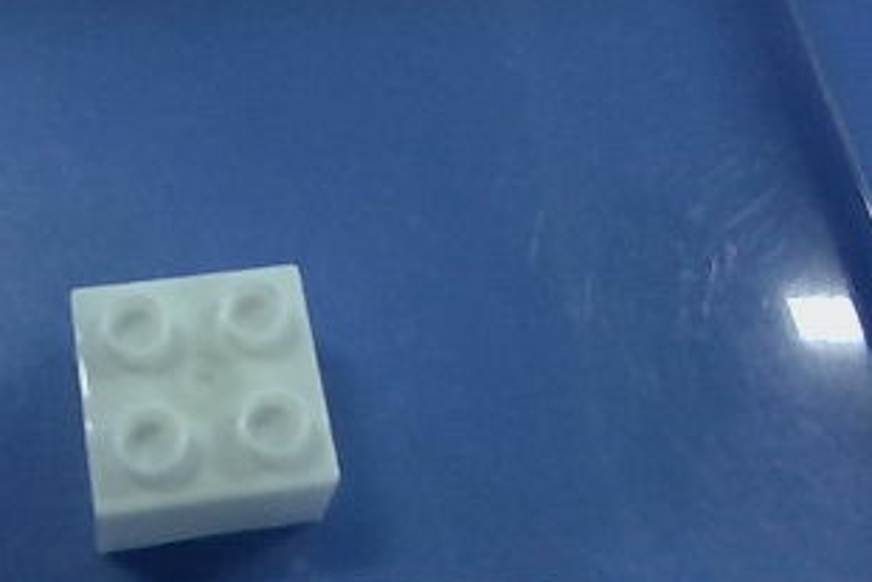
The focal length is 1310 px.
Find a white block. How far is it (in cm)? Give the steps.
Position in the image: (206, 411)
Endpoints: (190, 276), (220, 533)
Span in the image = sqrt((220 - 190)^2 + (533 - 276)^2) = 259 px
Physical span: about 3.5 cm
Depth = focal length * physical span / span in the image = 1310 * 3.5 / 259 = 17.7 cm
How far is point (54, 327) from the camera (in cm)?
19.7
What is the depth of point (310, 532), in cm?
18.8
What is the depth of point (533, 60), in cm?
23.1
